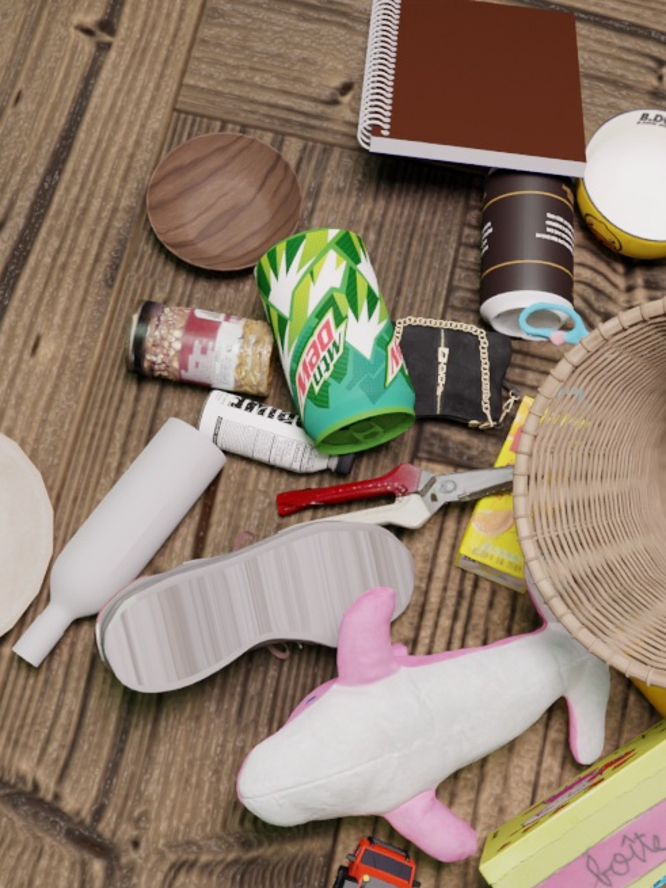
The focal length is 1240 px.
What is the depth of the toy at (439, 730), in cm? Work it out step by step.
Edges: (247, 755), (601, 753)
Physical size: about 23.8 cm
Size in pixels = sqrt((601 - 247)^2 + (755 - 753)^2) = 354 px
Distance = focal length * physical size / size in pixels = 1240 * 23.8 / 354 = 83.4 cm
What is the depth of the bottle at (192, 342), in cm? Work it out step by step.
Edges: (130, 334), (271, 360)
Physical size: about 10.6 cm
Size in pixels = sqrt((271 - 130)^2 + (360 - 334)^2) = 143 px
Distance = focal length * physical size / size in pixels = 1240 * 10.6 / 143 = 91.9 cm
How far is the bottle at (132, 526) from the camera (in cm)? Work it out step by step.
Edges: (206, 434), (21, 660)
Physical size: about 20.6 cm
Size in pixels = sqrt((206 - 21)^2 + (660 - 434)^2) = 292 px
Distance = focal length * physical size / size in pixels = 1240 * 20.6 / 292 = 87.5 cm
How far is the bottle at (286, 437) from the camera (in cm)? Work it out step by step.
Edges: (201, 412), (354, 460)
Physical size: about 11.8 cm
Size in pixels = sqrt((354 - 201)^2 + (460 - 412)^2) = 160 px
Distance = focal length * physical size / size in pixels = 1240 * 11.8 / 160 = 91.5 cm
